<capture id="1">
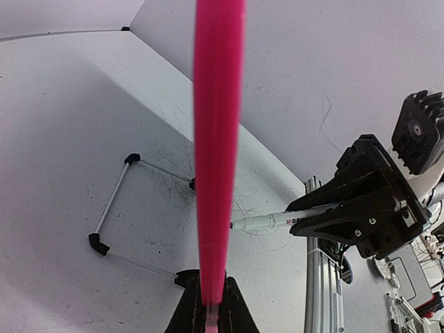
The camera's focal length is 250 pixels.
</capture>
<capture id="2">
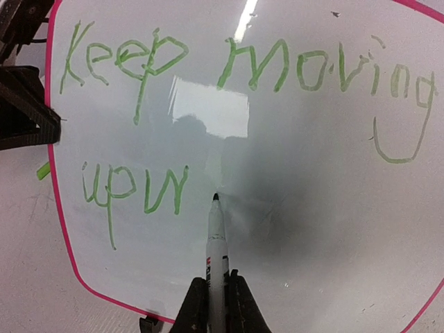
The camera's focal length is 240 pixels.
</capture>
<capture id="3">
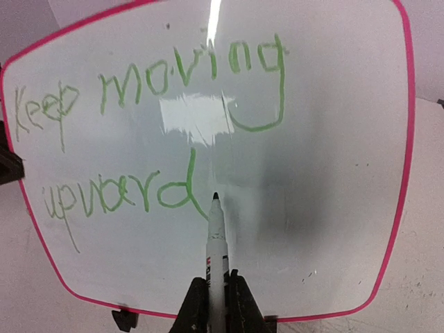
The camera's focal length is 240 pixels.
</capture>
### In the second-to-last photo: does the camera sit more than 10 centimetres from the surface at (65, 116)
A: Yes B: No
A

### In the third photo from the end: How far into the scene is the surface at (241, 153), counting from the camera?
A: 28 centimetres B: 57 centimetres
B

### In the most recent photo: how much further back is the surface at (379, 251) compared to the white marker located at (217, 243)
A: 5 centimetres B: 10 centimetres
A

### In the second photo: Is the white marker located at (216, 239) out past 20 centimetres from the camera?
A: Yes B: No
B

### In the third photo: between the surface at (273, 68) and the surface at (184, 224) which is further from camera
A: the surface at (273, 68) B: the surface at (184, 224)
B

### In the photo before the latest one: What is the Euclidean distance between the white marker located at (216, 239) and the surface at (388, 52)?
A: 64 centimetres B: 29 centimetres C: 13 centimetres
C

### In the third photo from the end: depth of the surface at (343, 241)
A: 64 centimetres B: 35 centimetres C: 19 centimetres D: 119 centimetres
C

